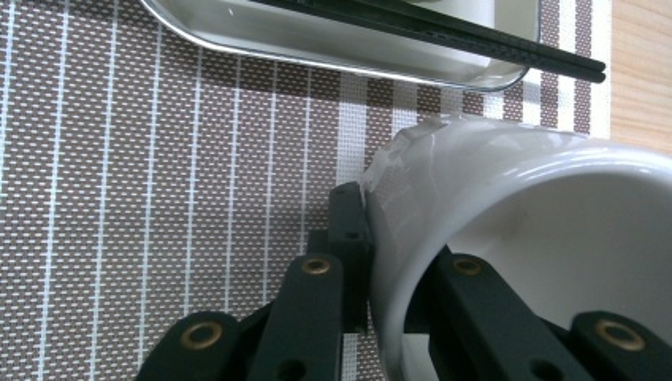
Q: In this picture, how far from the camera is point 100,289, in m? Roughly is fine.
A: 0.11 m.
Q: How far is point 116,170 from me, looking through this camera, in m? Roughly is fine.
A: 0.11 m.
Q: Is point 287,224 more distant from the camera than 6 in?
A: No.
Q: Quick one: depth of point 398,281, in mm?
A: 71 mm.
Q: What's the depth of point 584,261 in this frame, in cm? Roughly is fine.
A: 12 cm.
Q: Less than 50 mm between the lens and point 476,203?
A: No.
